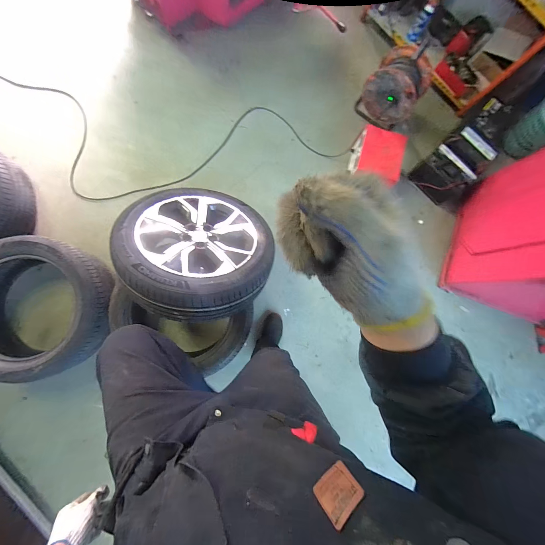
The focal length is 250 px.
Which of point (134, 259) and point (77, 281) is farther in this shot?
point (77, 281)

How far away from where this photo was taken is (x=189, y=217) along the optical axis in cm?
113.3

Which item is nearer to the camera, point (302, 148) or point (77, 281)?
point (77, 281)

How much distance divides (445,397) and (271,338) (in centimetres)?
122.2

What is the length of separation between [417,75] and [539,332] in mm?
1667

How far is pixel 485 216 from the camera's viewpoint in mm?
1364

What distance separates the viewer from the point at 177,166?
5.117 feet

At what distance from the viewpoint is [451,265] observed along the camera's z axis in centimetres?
158.2

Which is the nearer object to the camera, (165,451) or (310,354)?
(165,451)

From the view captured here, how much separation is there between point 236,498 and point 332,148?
67.24 inches

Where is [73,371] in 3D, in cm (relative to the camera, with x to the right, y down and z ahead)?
(-128.4, 63.9, 160.4)

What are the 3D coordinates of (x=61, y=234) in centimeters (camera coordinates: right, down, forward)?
(-123.6, -22.1, 145.6)

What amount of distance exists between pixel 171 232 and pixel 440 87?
1940mm

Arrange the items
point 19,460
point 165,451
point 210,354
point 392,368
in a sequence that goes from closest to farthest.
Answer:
1. point 392,368
2. point 165,451
3. point 210,354
4. point 19,460

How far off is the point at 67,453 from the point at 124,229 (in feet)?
5.081

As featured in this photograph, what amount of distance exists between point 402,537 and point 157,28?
2.321 metres

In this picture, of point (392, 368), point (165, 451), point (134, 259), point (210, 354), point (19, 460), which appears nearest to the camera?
point (392, 368)

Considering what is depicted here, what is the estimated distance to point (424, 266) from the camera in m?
1.548

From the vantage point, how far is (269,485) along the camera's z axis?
247 mm

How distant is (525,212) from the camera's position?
1.170 m

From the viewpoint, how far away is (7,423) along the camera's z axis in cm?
138.9

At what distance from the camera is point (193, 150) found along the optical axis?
155.2 centimetres

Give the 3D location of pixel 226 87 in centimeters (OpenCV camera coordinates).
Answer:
(-29.2, -117.3, 157.9)
